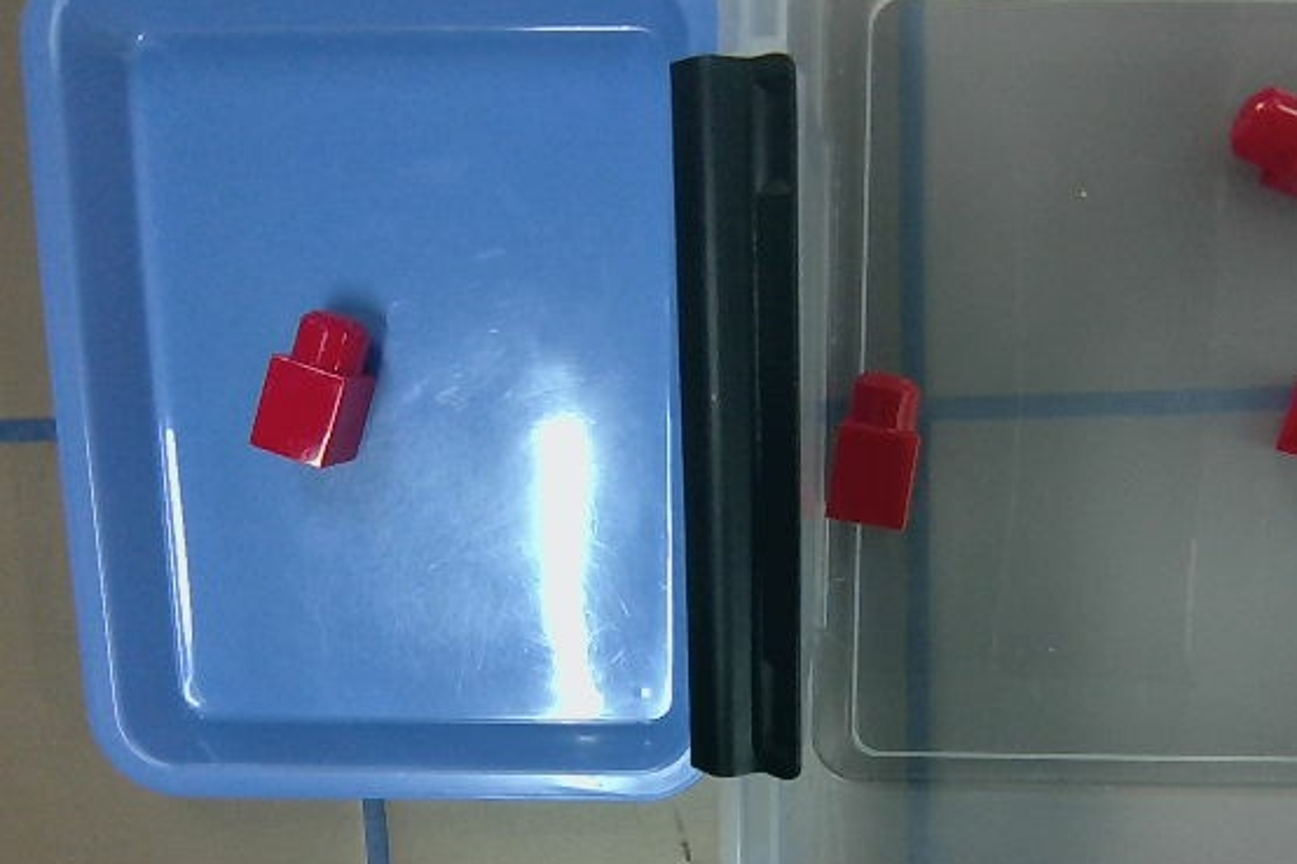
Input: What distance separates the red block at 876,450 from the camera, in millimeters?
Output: About 406 millimeters.
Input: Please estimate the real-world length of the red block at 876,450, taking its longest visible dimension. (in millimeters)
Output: 57 millimeters, roughly.
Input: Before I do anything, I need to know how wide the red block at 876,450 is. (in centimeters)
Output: About 3.1 centimeters across.
